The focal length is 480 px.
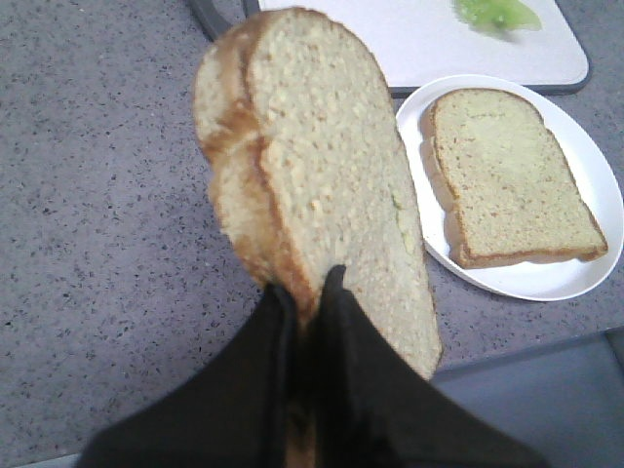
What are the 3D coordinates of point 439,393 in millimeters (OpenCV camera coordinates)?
(20, 28, 76)

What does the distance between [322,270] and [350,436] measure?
5.1cm

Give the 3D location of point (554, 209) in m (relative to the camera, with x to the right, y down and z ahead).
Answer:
(0.168, -0.002, 0.334)

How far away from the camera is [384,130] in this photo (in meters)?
0.17

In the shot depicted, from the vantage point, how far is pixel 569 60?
439mm

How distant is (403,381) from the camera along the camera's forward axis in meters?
0.08

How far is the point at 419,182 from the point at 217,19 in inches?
7.45

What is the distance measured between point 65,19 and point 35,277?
0.611 ft

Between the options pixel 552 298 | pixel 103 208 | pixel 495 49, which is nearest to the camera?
pixel 103 208

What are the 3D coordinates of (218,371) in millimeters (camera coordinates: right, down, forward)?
(-15, 26, 79)

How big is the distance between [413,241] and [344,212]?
5.0cm

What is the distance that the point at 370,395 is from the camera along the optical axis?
72 mm

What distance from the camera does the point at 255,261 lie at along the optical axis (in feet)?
0.37

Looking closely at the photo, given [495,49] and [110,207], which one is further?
[495,49]

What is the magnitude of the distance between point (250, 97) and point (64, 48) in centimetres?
27.3

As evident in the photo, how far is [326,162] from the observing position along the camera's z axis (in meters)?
0.13

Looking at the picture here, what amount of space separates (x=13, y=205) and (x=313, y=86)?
21.8 centimetres

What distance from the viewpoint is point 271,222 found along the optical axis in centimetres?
11.0

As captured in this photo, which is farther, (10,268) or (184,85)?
(184,85)

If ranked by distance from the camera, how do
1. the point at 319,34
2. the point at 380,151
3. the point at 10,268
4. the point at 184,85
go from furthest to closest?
the point at 184,85
the point at 10,268
the point at 380,151
the point at 319,34

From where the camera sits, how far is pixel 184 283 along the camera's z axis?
0.27m

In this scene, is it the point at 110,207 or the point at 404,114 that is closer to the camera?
the point at 110,207

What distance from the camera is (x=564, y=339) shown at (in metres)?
0.32
